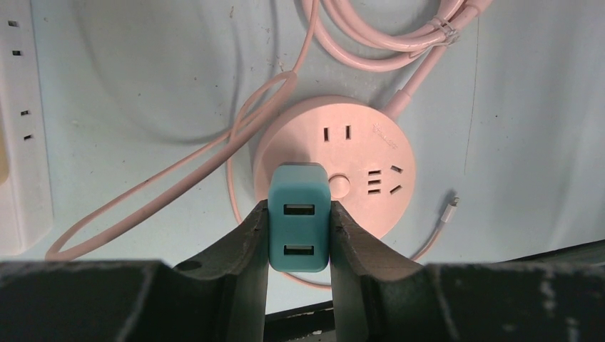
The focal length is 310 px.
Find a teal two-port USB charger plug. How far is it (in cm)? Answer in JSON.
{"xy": [298, 217], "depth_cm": 12.1}
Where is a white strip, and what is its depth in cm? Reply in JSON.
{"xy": [21, 120], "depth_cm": 15.4}
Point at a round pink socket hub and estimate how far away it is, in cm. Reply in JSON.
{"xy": [357, 157], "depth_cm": 17.5}
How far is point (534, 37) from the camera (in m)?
0.203
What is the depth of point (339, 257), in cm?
8.3
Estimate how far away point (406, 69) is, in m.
0.197
